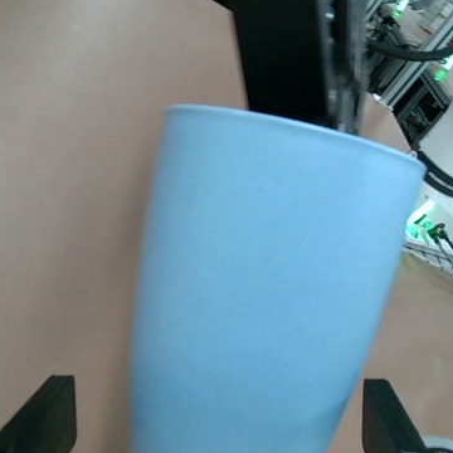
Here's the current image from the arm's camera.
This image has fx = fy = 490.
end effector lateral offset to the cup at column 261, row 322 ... 13 millimeters right
